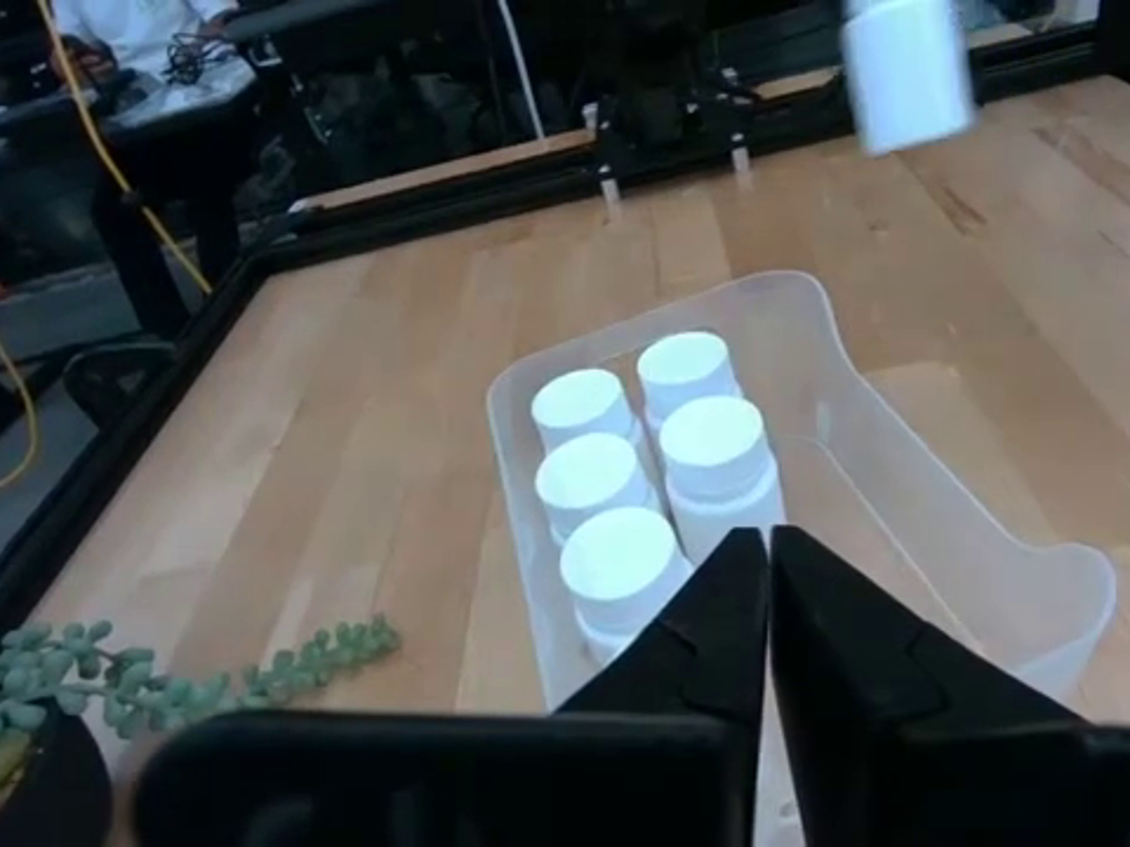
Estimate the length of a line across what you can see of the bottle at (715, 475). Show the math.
Physical size ≈ 3.8 cm
Endpoints: (667, 490), (773, 458)
Size in the image = sqrt((773 - 667)^2 + (490 - 458)^2) = 111 px
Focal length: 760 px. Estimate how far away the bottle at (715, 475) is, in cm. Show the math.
Distance = focal length * physical size / size in the image = 760 * 3.8 / 111 = 26.0 cm
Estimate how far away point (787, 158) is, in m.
0.61
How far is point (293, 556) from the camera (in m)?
0.37
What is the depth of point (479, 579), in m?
0.33
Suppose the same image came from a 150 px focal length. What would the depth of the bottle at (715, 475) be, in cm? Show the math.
Distance = focal length * physical size / size in the image = 150 * 3.8 / 111 = 5.1 cm
